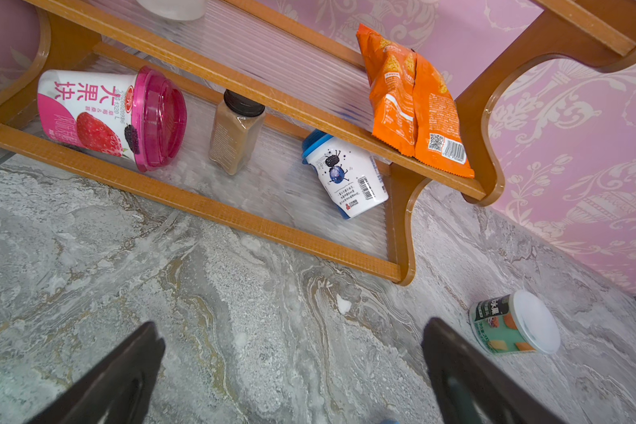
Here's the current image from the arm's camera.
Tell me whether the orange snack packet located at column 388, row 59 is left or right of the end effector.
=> right
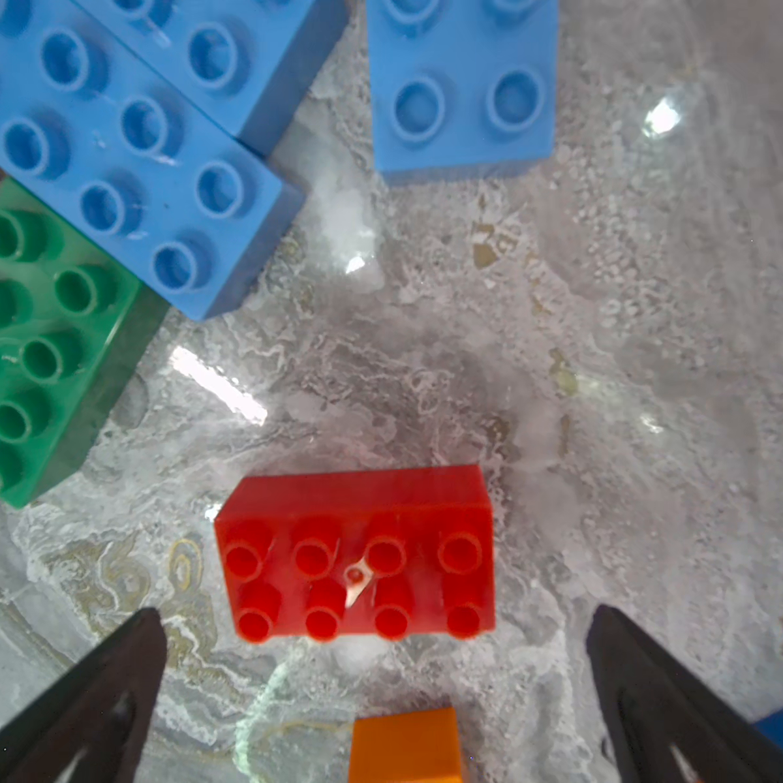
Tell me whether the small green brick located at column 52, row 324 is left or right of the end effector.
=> left
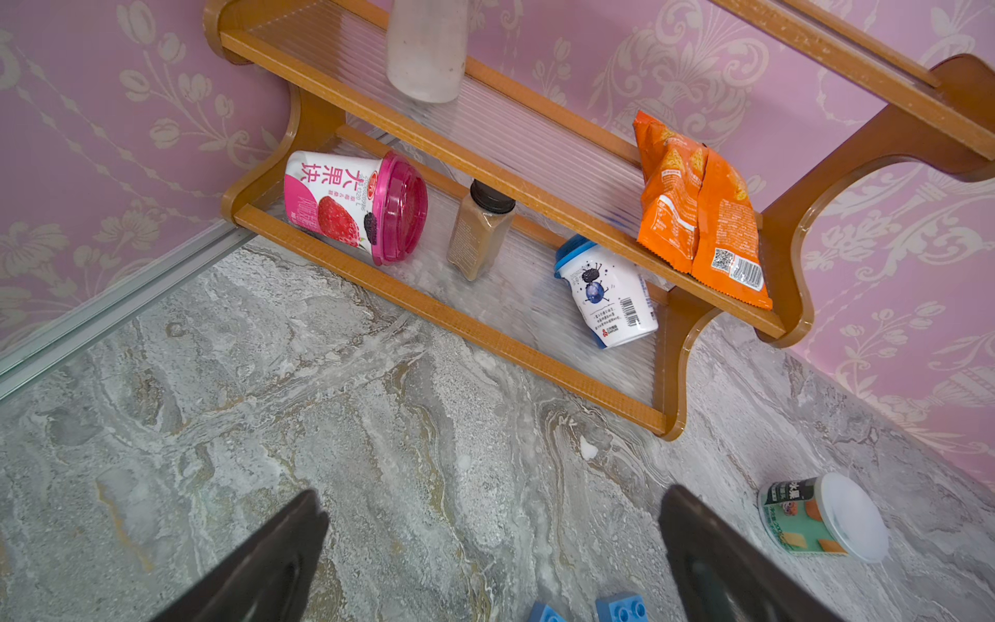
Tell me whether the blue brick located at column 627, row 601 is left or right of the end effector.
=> right
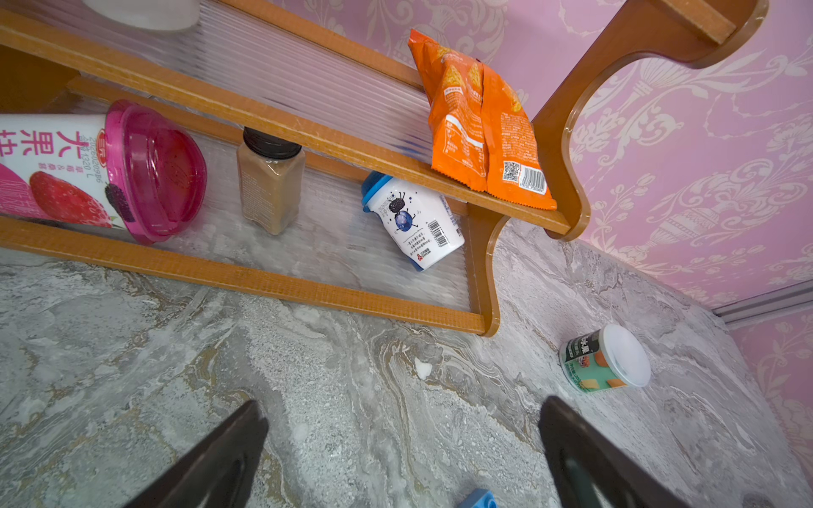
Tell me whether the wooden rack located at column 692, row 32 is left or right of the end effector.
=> right
